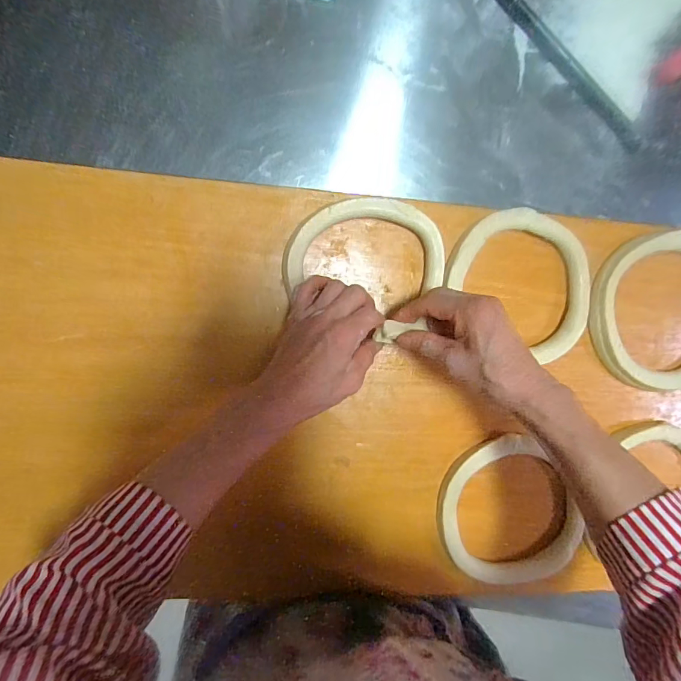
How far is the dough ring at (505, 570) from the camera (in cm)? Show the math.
Opposite edges: (508, 433), (508, 586)
Actual size ≈ 15.7 cm
Size in pixels = 586 - 433 = 153 px
Focal length ≈ 420 px
Distance = focal length × actual size / size in pixels = 420 × 15.7 / 153 = 43.1 cm
